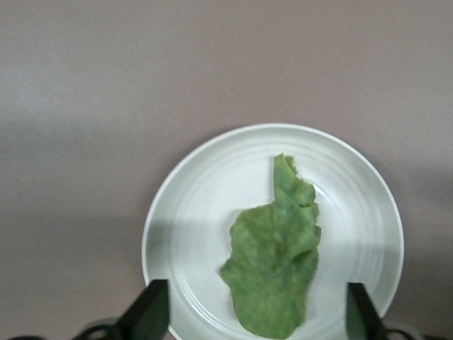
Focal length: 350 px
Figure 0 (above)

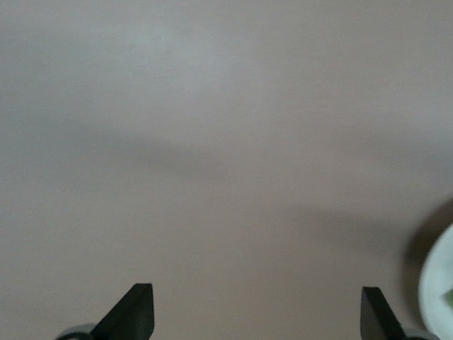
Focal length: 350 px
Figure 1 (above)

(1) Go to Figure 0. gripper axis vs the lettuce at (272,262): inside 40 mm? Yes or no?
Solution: Yes
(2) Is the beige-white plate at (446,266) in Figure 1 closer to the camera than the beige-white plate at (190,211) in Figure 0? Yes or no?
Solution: No
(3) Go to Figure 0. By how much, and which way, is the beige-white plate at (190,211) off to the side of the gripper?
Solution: Left 58 mm
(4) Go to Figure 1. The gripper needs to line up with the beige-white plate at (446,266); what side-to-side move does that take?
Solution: Right 181 mm
